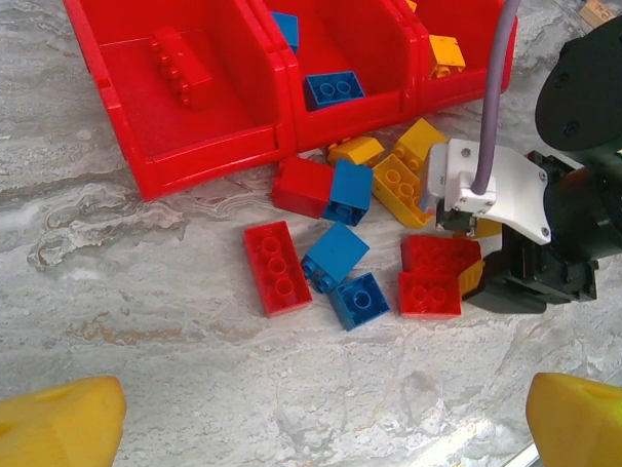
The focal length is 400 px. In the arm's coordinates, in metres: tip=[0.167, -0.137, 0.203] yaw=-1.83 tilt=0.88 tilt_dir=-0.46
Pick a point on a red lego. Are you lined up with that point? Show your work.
Red lego: at (284, 293)
Where the gripper would land, going straight down: (255, 414)
Offset right in the image ≈ 0.014 m
Offset up in the image ≈ 0.078 m
Image right, in the arm's axes = (cos(yaw), sin(yaw)) = (cos(-1.83), sin(-1.83)) = (-0.256, -0.967)
Image up, in the arm's axes = (-sin(yaw), cos(yaw)) = (0.967, -0.256)
Move = offset right × image right + offset up × image up = 0.014 × (-0.256, -0.967) + 0.078 × (0.967, -0.256) = (0.072, -0.034) m
Target = tip + move = (0.167, -0.137) + (0.072, -0.034) = (0.239, -0.171) m
Distance to move = √(0.072² + (-0.034)²) = 0.080 m
Lined up (within 0.02 m)? 0.080 ≥ 0.02, so no
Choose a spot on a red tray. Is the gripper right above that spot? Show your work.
Red tray: at (391, 71)
Where the gripper would land, going straight down: (255, 414)
Offset right in the image ≈ 0.097 m
Offset up in the image ≈ 0.278 m
Image right, in the arm's axes = (cos(yaw), sin(yaw)) = (cos(-1.83), sin(-1.83)) = (-0.256, -0.967)
Image up, in the arm's axes = (-sin(yaw), cos(yaw)) = (0.967, -0.256)
Move = offset right × image right + offset up × image up = 0.097 × (-0.256, -0.967) + 0.278 × (0.967, -0.256) = (0.244, -0.165) m
Target = tip + move = (0.167, -0.137) + (0.244, -0.165) = (0.411, -0.302) m
Distance to move = √(0.244² + (-0.165)²) = 0.295 m
Lined up (within 0.02 m)? 0.295 ≥ 0.02, so no
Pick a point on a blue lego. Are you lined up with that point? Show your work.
Blue lego: at (339, 250)
Where the gripper would land, going straight down: (255, 414)
Offset right in the image ≈ 0.051 m
Offset up in the image ≈ 0.109 m
Image right, in the arm's axes = (cos(yaw), sin(yaw)) = (cos(-1.83), sin(-1.83)) = (-0.256, -0.967)
Image up, in the arm's axes = (-sin(yaw), cos(yaw)) = (0.967, -0.256)
Move = offset right × image right + offset up × image up = 0.051 × (-0.256, -0.967) + 0.109 × (0.967, -0.256) = (0.092, -0.077) m
Target = tip + move = (0.167, -0.137) + (0.092, -0.077) = (0.259, -0.214) m
Distance to move = √(0.092² + (-0.077)²) = 0.120 m
Lined up (within 0.02 m)? 0.120 ≥ 0.02, so no
